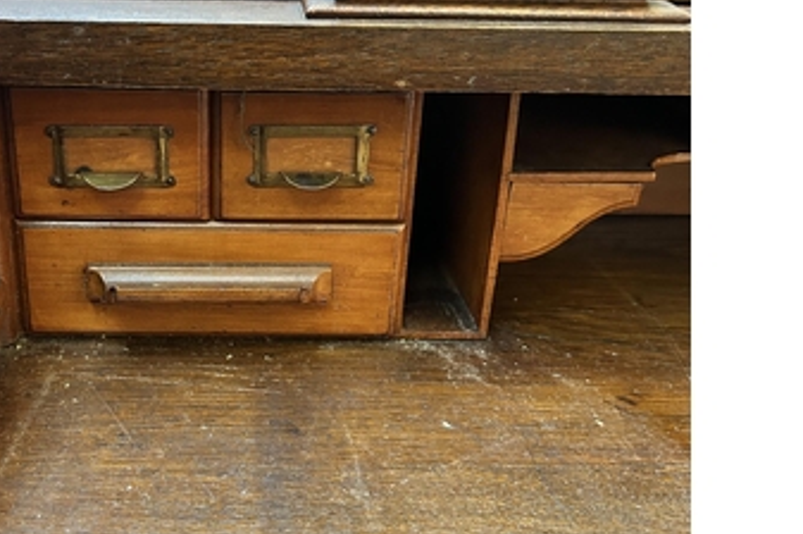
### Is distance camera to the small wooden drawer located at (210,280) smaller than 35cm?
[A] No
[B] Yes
A

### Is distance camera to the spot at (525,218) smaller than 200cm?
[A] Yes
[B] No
A

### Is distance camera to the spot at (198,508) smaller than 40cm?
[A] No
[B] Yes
A

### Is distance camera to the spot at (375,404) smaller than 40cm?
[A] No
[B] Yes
A

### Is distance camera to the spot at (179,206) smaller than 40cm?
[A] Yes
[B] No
B

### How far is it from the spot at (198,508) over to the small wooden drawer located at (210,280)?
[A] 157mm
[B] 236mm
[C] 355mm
A

